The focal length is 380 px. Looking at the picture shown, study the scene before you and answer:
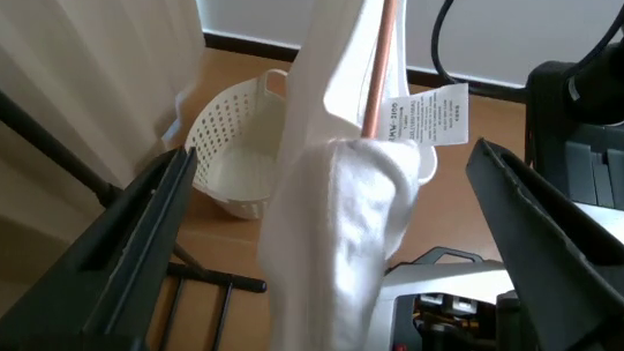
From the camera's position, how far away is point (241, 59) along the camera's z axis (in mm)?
1640

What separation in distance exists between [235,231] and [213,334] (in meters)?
0.351

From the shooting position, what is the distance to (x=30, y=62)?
61.7 centimetres

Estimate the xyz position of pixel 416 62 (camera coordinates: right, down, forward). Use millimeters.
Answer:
(409, -440, 1454)

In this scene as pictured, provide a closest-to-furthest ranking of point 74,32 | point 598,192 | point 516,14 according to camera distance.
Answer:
point 598,192
point 74,32
point 516,14

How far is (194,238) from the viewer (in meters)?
1.345

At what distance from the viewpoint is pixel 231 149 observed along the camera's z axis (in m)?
1.438

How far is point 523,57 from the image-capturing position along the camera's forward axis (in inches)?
54.55

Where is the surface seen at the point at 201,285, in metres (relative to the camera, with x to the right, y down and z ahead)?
(-0.382, 0.379, 1.277)

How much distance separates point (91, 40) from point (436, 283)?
3.450ft

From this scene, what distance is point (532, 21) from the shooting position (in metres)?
1.234

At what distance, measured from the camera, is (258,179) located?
142.2cm

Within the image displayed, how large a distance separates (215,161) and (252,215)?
26.4 cm

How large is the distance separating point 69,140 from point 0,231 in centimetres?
21.3

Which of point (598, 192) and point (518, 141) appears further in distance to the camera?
point (518, 141)

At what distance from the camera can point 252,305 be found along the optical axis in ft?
4.125

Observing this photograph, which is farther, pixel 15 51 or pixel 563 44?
pixel 563 44

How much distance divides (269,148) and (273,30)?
1.697 feet

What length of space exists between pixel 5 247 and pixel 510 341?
2.835 ft

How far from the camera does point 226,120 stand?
128.9cm

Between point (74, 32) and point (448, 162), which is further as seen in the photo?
point (448, 162)

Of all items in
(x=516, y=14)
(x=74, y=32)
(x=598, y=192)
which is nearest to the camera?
(x=598, y=192)

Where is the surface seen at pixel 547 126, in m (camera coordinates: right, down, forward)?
(0.305, -0.064, 0.484)
